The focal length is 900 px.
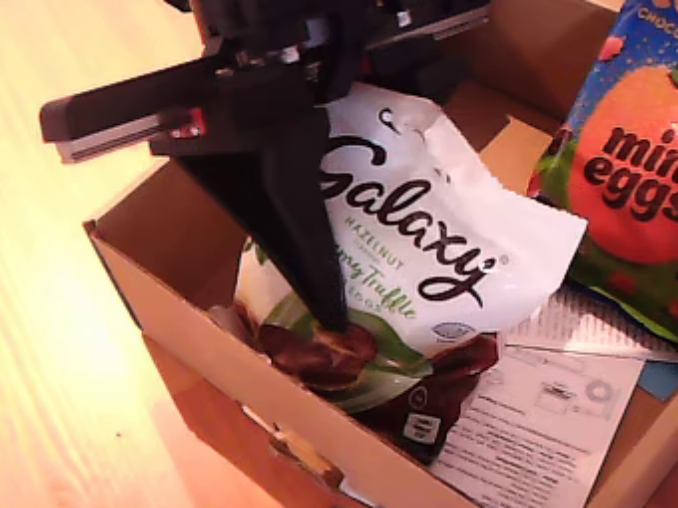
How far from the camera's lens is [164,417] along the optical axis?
34.0 cm

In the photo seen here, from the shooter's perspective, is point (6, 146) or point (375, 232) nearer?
point (375, 232)

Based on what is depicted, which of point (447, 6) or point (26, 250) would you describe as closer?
point (447, 6)

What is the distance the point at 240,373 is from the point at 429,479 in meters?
0.087

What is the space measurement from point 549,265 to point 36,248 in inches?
9.38

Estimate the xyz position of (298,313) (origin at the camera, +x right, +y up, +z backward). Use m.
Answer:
(-0.013, -0.019, -0.294)

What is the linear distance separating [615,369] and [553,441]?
39 mm

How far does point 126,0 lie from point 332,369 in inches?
12.00

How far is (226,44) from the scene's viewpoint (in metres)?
0.260

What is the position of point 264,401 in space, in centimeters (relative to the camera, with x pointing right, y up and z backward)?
(-2.6, -5.1, -30.8)

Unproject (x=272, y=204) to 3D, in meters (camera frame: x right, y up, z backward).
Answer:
(-0.020, 0.015, -0.269)

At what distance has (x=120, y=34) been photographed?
490mm

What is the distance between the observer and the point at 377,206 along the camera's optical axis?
282mm

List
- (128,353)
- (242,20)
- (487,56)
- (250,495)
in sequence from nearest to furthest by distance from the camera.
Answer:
1. (242,20)
2. (250,495)
3. (128,353)
4. (487,56)

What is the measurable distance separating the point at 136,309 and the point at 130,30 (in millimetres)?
204

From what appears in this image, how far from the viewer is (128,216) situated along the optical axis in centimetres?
32.1

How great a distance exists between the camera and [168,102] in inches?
9.98

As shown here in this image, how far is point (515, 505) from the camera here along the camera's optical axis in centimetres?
30.3

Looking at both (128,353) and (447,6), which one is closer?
(447,6)

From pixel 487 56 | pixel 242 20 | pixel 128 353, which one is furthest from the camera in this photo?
pixel 487 56

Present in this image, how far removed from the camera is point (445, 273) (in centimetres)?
27.2

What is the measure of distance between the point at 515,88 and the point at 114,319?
211 millimetres

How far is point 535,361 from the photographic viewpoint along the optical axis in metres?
0.339
